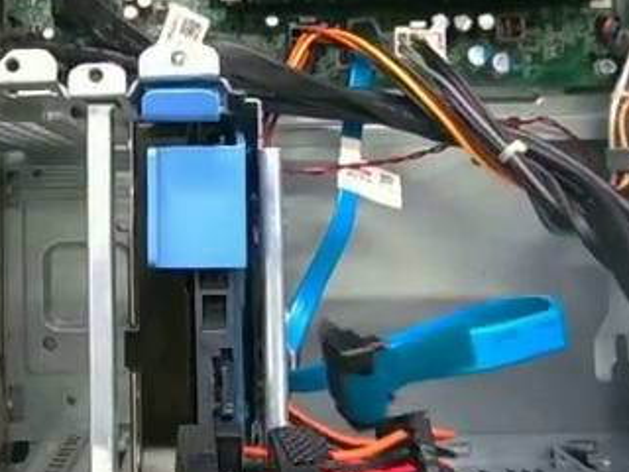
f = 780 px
Does pixel (339, 221) or pixel (152, 126) sit farther from the camera?

Pixel (339, 221)

Pixel (32, 356): more than 5 in from the lens or not?

Yes

what depth is pixel (376, 297) at

About 13.1 in

How far back from the lens is pixel (191, 126)?

About 6.6 in

